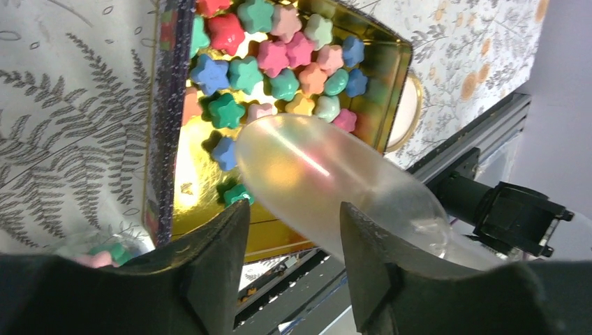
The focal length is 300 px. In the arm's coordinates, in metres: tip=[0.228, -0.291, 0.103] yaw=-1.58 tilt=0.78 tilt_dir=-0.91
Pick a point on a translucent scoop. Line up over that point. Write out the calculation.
Translucent scoop: pixel (311, 169)
Where the gripper would land: (222, 160)
Offset right in the picture ≈ 0.019 m
Offset up in the picture ≈ 0.013 m (measured parallel to the ground, though from here the point appears below the landing spot)
Picture right, in the arm's axes = (cos(yaw), sin(yaw)) = (cos(-1.58), sin(-1.58)) = (-0.009, -1.000)
Picture up, in the arm's axes = (-sin(yaw), cos(yaw)) = (1.000, -0.009)
Move = offset right × picture right + offset up × picture up = 0.019 × (-0.009, -1.000) + 0.013 × (1.000, -0.009) = (0.013, -0.019) m
New position = tip + move = (0.228, -0.291) + (0.013, -0.019) = (0.241, -0.310) m
Length of the move = √(0.013² + (-0.019)²) = 0.023 m
Lined up to begin with (within 0.02 m)? 0.023 ≥ 0.02, so no
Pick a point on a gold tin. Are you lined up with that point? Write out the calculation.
Gold tin: pixel (202, 181)
Where the gripper would land: (222, 160)
Offset right in the picture ≈ -0.012 m
Offset up in the picture ≈ -0.018 m
Picture right, in the arm's axes = (cos(yaw), sin(yaw)) = (cos(-1.58), sin(-1.58)) = (-0.009, -1.000)
Picture up, in the arm's axes = (-sin(yaw), cos(yaw)) = (1.000, -0.009)
Move = offset right × picture right + offset up × picture up = -0.012 × (-0.009, -1.000) + (-0.018) × (1.000, -0.009) = (-0.018, 0.012) m
New position = tip + move = (0.228, -0.291) + (-0.018, 0.012) = (0.210, -0.279) m
Length of the move = √((-0.018)² + 0.012²) = 0.022 m
Lined up (within 0.02 m)? 0.022 ≥ 0.02, so no
